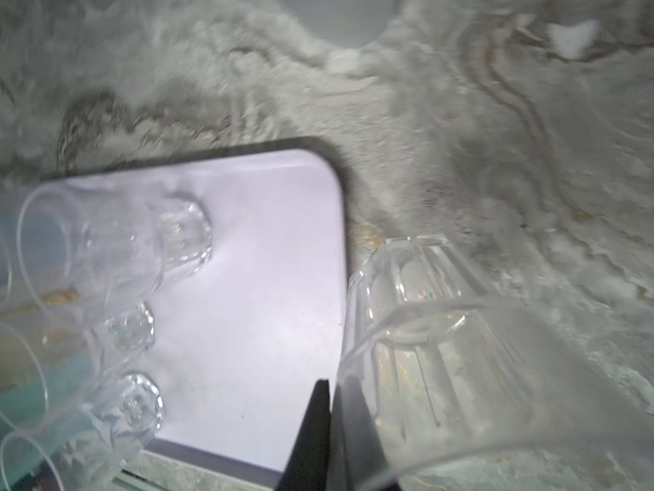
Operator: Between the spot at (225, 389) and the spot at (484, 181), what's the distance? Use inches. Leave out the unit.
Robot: 10.7
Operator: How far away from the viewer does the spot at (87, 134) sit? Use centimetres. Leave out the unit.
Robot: 27.9
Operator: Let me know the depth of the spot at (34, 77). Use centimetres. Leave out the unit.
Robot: 29.3
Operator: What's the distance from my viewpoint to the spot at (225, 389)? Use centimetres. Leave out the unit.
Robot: 26.6
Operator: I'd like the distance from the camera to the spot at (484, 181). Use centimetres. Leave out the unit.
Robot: 16.5
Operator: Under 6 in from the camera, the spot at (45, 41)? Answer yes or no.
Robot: No
